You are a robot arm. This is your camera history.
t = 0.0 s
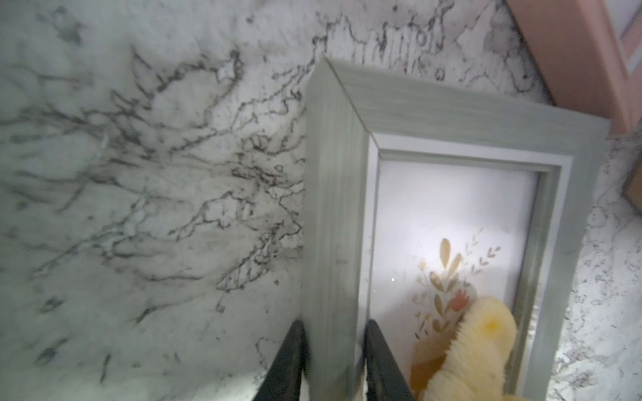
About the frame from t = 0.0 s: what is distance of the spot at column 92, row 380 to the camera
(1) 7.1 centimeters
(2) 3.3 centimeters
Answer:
1
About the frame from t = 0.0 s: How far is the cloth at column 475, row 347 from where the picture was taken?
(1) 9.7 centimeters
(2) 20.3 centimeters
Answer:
1
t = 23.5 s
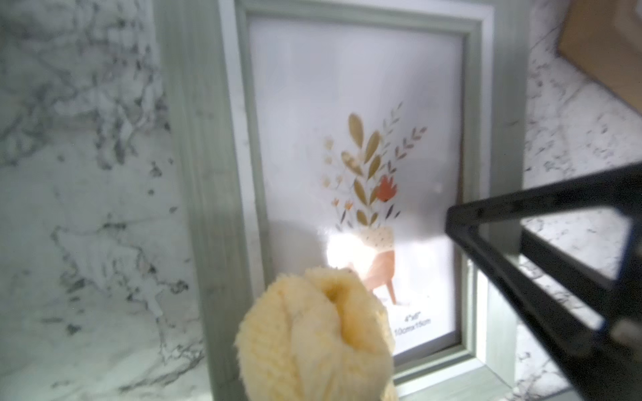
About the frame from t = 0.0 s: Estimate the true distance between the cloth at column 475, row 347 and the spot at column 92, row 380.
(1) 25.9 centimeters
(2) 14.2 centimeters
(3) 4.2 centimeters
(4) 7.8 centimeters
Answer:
2
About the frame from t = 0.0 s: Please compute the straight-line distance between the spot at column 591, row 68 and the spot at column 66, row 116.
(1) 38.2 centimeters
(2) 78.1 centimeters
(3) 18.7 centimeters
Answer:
3
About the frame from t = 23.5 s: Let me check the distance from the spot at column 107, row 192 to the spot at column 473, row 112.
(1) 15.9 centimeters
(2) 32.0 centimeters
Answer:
1
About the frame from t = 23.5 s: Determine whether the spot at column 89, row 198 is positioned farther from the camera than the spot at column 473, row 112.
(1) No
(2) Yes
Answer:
1
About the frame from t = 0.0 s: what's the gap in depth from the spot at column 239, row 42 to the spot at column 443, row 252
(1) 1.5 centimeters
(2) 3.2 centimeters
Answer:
2
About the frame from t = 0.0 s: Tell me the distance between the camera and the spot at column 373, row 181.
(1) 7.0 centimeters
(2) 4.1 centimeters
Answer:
1
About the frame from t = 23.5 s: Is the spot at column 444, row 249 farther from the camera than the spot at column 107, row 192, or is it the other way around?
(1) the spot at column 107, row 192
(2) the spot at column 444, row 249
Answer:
2
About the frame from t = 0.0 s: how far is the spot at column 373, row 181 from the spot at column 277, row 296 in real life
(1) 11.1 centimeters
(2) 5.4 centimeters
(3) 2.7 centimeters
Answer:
2
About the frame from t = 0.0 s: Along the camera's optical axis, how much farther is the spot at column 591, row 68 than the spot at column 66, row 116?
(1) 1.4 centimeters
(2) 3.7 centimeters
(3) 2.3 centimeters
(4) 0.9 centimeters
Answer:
2
